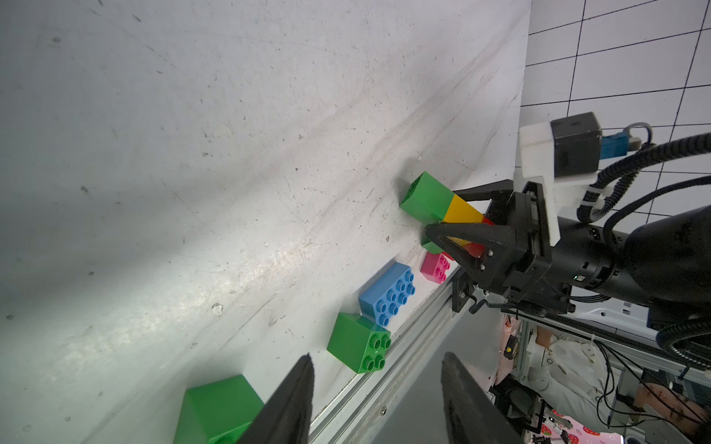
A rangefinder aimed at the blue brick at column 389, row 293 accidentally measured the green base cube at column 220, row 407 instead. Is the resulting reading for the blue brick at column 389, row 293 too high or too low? Too low
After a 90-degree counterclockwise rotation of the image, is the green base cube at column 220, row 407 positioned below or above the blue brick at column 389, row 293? Below
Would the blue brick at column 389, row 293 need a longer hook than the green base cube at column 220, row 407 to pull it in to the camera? Yes
